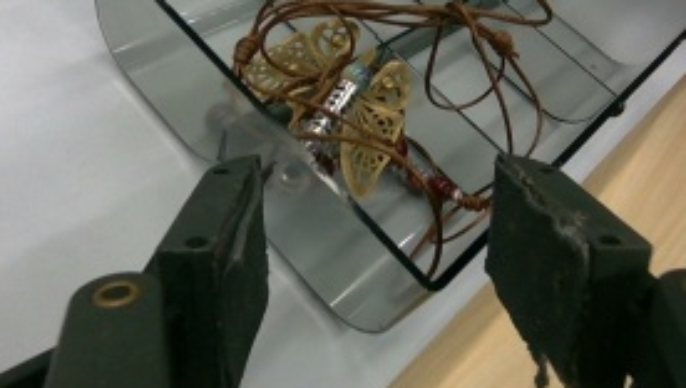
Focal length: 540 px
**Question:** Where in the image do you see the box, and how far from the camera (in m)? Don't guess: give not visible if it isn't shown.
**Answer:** (x=172, y=93), 0.146 m

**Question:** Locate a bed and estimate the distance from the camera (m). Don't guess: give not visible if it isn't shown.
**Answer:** not visible

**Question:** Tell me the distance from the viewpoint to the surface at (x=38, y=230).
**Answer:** Measured from the camera, the surface at (x=38, y=230) is 0.135 m away.

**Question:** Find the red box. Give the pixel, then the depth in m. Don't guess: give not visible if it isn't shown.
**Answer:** not visible

